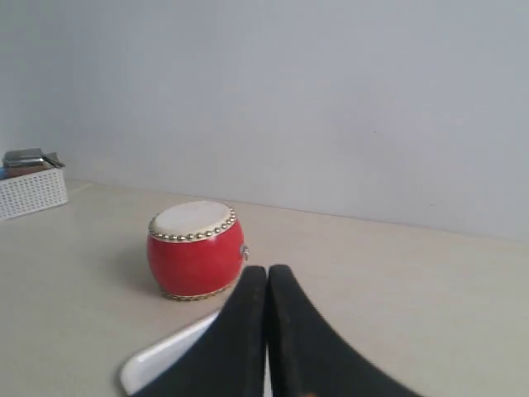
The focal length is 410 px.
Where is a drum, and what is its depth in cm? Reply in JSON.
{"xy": [197, 251], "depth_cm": 53.3}
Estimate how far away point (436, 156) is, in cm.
64.4
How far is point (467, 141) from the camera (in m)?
0.61
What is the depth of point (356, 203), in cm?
74.7
